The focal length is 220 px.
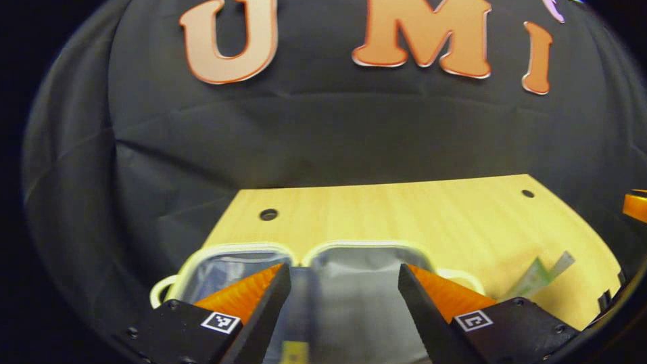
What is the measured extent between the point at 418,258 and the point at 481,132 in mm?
469

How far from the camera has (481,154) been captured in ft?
1.810

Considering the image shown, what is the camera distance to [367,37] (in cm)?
38.5

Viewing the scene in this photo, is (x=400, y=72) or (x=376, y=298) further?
(x=400, y=72)

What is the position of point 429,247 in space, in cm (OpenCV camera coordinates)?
(22.9, 16.5, 41.4)

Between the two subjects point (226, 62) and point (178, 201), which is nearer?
point (226, 62)

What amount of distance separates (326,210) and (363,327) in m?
0.349

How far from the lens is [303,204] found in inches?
23.12

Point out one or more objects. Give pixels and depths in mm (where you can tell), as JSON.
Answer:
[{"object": "table", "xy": [451, 212], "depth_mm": 501}, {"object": "suitcase", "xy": [344, 308], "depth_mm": 296}, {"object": "greenish tube", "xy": [540, 275]}]

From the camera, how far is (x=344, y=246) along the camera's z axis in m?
0.367

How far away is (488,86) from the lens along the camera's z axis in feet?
1.339

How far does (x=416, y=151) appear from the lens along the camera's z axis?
1.879 ft

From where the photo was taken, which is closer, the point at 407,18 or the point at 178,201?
the point at 407,18

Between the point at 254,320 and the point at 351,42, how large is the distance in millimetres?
556

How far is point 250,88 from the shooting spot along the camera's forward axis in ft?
1.610

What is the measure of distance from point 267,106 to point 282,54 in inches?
6.32

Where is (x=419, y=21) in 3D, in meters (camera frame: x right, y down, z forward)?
(0.212, -0.426, 0.331)

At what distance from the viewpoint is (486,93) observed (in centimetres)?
42.1
